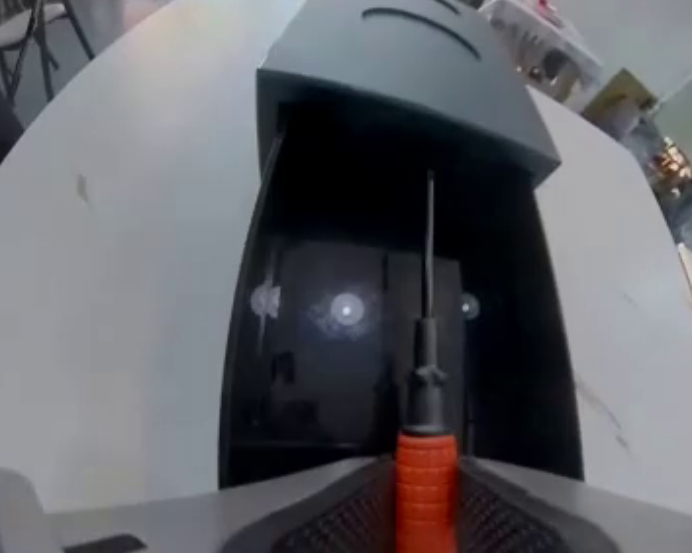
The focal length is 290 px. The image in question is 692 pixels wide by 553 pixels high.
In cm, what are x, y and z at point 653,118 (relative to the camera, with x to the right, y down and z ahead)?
(325.6, -197.3, 199.6)

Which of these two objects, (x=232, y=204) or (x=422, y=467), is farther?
(x=232, y=204)

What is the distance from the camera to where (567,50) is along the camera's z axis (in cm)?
99.3

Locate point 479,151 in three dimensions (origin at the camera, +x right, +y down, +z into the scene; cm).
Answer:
(6.7, -6.8, 14.1)

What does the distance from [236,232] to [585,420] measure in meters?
0.25

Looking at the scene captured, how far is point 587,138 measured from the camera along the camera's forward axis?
0.32 m

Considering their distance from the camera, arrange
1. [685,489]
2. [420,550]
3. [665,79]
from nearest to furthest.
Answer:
[420,550], [685,489], [665,79]

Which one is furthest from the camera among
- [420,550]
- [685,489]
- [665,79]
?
[665,79]

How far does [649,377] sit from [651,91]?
3911 mm

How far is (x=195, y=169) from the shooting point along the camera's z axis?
0.596ft

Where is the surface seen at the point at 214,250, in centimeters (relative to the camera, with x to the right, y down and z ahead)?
(-7.1, -1.5, 16.1)

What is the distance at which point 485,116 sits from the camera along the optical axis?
0.14 m

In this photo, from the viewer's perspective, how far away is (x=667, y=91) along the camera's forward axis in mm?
1704

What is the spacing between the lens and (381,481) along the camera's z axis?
0.08m

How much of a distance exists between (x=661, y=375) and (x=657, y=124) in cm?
429.6

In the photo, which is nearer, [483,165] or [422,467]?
[422,467]

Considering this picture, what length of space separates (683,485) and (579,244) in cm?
26.4

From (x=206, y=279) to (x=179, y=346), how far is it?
0.04m

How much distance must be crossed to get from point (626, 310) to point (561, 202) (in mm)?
122

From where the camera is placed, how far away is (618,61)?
70.73 inches

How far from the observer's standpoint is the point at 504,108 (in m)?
0.14

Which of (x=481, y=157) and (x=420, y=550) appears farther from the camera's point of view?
(x=481, y=157)

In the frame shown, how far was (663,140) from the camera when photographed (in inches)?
71.41
